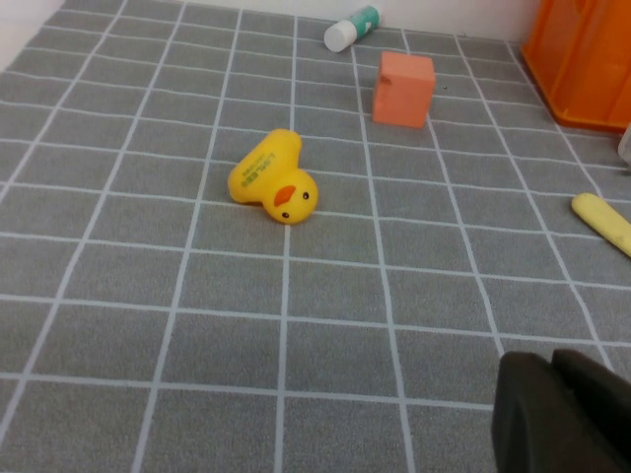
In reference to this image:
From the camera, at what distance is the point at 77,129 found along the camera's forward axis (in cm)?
35.1

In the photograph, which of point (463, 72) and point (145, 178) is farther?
point (463, 72)

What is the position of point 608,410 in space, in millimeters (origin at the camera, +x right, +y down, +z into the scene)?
(44, 25, 90)

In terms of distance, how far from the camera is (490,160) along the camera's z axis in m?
0.381

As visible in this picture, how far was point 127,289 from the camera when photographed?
26.3cm

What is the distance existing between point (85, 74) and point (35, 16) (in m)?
0.103

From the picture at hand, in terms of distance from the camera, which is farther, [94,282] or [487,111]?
[487,111]

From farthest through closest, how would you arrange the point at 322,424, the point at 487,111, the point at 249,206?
the point at 487,111, the point at 249,206, the point at 322,424

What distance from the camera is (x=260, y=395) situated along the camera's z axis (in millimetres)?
229

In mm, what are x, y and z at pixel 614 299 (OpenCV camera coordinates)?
(150, 27, 297)

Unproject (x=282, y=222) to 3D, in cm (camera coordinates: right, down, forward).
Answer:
(-1.5, -1.2, 30.8)

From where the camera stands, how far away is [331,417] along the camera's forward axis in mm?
226

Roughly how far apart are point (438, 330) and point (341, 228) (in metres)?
0.078

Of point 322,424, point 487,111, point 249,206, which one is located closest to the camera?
point 322,424

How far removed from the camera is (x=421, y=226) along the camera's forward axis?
1.055 ft

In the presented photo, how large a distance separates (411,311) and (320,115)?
177 mm

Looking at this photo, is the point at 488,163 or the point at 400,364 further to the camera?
the point at 488,163

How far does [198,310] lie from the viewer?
0.258 metres

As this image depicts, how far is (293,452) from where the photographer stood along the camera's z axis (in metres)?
0.214

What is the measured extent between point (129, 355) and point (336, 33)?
1.069ft

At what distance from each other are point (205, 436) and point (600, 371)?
0.151 m

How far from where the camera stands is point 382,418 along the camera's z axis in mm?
229

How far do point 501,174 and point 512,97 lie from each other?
113mm
